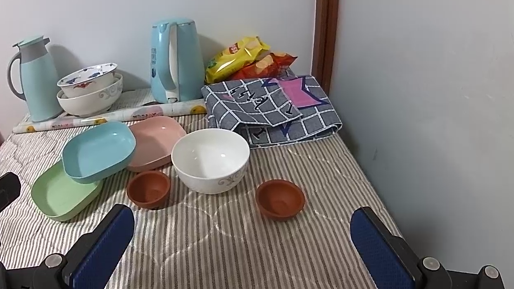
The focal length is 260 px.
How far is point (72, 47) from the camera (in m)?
0.613
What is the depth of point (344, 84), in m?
0.685
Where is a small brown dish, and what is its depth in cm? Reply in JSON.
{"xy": [279, 198], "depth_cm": 37.5}
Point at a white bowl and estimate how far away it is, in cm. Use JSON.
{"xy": [208, 159], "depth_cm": 43.2}
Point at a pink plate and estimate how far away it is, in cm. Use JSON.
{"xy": [155, 134], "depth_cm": 52.3}
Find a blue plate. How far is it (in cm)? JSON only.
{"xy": [103, 149], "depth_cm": 42.7}
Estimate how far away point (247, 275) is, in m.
0.282
